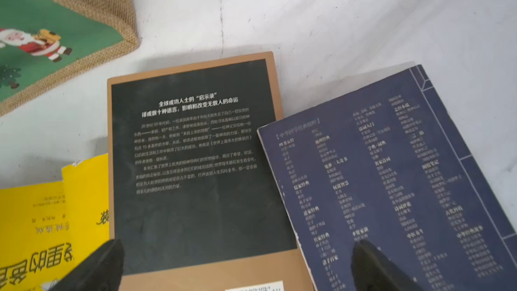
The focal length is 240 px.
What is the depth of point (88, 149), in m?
0.251
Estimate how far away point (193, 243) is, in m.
0.174
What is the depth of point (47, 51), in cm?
24.3
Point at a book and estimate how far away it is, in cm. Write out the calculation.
Position in the image: (378, 174)
Edge pixels: (309, 268), (493, 195)
Size in pixels = √((493 - 309)² + (268 - 195)²) = 198 px
True size ≈ 12.9 cm
Depth = focal length × true size / size in pixels = 240 × 12.9 / 198 = 15.6 cm
